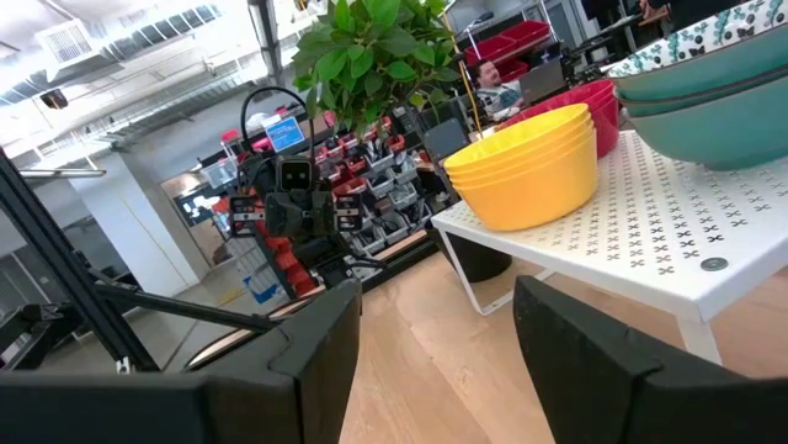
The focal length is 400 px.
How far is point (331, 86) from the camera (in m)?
0.509
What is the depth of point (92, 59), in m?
3.211
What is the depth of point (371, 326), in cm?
60.1
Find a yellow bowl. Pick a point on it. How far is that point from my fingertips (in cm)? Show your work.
Where the fingertips would meet: at (435, 293), depth: about 10.9 cm
Yellow bowl: at (523, 201), depth: about 28.5 cm
Forward = object depth - fingertip depth = 28.5 - 10.9 = 17.6 cm
Right of the fingertips: about 8.0 cm
Down from the fingertips: about -3.5 cm
Total distance = sqrt(forward^2 + right^2 + down^2) = sqrt(17.6^2 + 8.0^2 + (-3.5)^2) = 19.6 cm
